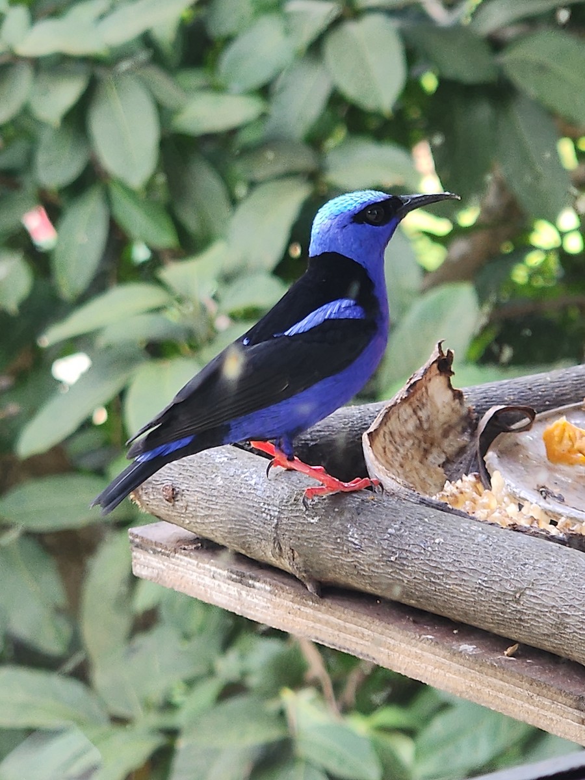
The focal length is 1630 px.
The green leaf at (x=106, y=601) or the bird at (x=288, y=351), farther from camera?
green leaf
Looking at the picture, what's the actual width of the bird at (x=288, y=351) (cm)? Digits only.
4.5
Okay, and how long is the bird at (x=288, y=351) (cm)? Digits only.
10.6
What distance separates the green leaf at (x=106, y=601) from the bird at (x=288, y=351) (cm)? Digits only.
30.5
